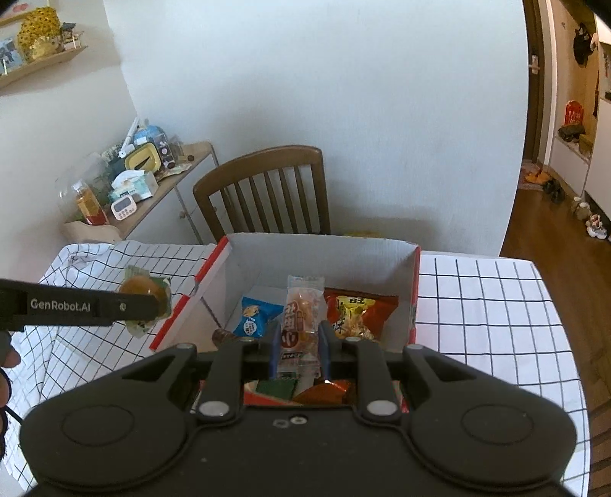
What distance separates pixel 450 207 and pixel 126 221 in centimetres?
121.0

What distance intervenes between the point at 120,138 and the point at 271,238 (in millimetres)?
1057

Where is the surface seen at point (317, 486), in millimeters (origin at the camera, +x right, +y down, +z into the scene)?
(3, 38, 36)

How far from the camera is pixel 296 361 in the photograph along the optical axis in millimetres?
136

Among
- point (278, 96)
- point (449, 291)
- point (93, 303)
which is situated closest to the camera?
point (93, 303)

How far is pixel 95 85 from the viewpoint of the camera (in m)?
0.772

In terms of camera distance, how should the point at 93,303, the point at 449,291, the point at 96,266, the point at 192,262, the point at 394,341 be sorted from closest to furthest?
the point at 93,303 < the point at 394,341 < the point at 449,291 < the point at 192,262 < the point at 96,266

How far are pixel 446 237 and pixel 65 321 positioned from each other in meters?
1.336

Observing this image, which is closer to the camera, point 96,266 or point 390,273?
point 390,273

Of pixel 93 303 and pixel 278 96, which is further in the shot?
pixel 278 96

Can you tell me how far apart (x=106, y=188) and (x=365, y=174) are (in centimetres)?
97.9

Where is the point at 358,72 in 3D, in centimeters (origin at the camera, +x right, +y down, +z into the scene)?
(20.0, -63.8, 80.1)

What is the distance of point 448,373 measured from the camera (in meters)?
0.072

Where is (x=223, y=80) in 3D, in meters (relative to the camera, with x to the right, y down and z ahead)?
(-0.288, -0.689, 0.905)

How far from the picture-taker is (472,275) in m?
0.403

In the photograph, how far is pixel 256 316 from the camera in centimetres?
38.0

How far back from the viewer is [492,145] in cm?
83.2

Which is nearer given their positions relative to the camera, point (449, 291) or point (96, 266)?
point (449, 291)

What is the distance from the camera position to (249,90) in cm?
92.3

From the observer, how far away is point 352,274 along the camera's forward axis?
39.2 centimetres

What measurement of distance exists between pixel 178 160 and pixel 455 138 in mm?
1087

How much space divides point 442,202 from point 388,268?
0.882 meters

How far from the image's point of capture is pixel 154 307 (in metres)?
0.188
